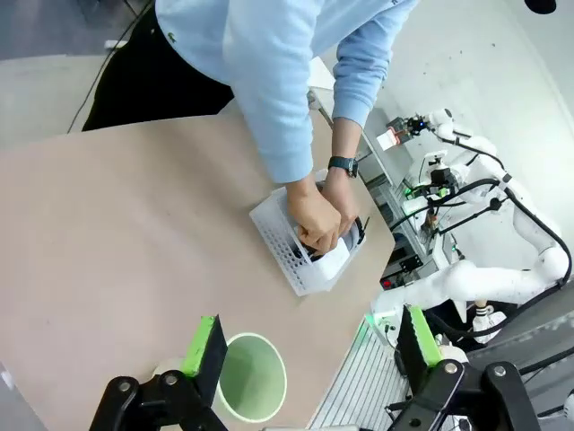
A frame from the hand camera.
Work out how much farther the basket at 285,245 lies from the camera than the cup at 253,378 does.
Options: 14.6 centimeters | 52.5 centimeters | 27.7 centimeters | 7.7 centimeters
27.7 centimeters
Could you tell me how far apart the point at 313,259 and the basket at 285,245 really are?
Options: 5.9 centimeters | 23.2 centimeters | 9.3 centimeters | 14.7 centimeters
5.9 centimeters
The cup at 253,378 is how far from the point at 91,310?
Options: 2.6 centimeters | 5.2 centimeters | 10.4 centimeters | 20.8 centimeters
20.8 centimeters
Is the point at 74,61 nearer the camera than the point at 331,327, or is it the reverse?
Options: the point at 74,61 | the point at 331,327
the point at 331,327
